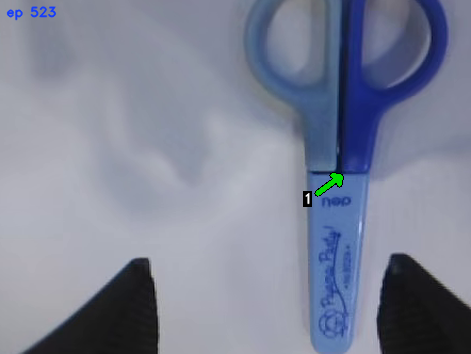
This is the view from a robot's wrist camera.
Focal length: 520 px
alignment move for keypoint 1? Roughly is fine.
1 inch right and 0 inches up, roughly.
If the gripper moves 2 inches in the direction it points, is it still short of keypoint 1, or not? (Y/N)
N.
